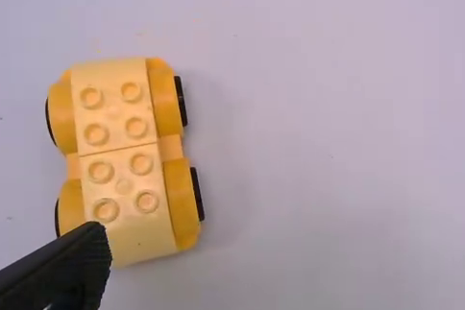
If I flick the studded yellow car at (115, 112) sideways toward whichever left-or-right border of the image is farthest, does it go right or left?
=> right
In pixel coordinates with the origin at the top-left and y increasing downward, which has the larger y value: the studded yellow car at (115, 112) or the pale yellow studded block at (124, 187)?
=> the pale yellow studded block
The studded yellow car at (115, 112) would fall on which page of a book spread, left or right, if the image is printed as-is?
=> left
